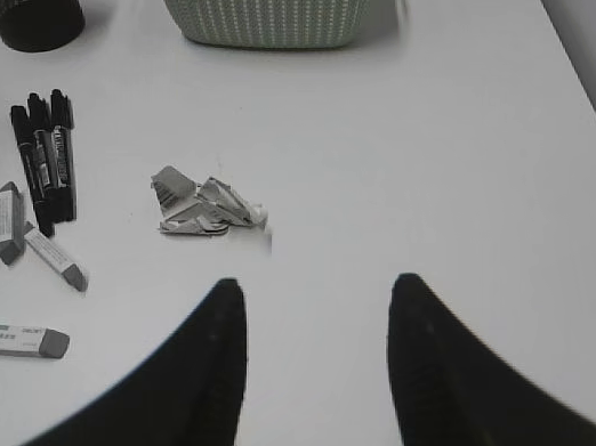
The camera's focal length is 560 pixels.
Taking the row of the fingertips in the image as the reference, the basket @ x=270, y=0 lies above it.
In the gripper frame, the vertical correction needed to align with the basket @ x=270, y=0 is 0.035 metres up.
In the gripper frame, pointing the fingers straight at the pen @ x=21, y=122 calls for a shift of 0.228 metres left and 0.051 metres down.
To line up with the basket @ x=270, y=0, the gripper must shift left.
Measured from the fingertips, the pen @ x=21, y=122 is 0.409 metres away.
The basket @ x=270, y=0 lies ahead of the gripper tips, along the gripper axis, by 0.399 metres.
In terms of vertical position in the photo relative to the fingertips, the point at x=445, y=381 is further down.
